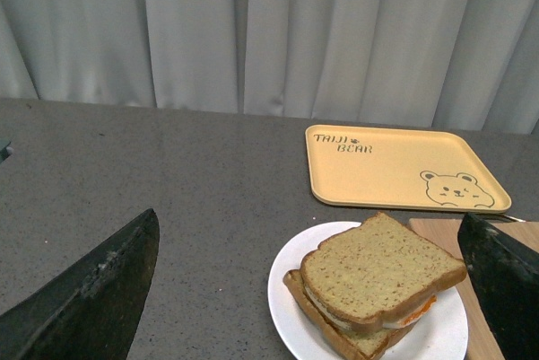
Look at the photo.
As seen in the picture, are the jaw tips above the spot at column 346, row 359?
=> yes
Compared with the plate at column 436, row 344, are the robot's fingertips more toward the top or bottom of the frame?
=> top
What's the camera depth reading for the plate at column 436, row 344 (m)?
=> 0.335
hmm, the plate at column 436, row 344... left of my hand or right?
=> right
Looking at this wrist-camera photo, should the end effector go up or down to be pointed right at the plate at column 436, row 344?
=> down
